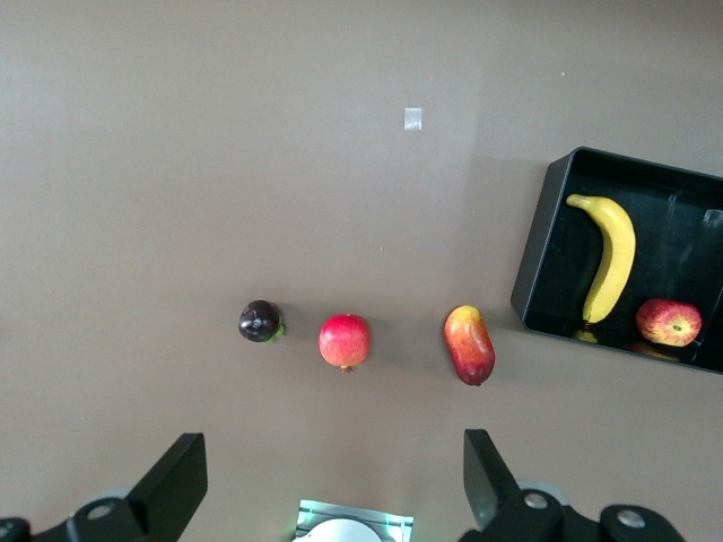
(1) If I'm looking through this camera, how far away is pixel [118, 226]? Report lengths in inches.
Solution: Maybe 26.6 in.
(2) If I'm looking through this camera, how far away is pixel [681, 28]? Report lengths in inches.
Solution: Maybe 23.1 in.
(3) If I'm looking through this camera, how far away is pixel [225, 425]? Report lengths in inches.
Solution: Maybe 28.7 in.
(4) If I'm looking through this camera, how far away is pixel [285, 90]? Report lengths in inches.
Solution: Maybe 24.7 in.
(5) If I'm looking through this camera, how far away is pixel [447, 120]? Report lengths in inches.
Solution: Maybe 24.6 in.
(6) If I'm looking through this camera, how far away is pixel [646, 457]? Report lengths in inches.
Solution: Maybe 27.6 in.
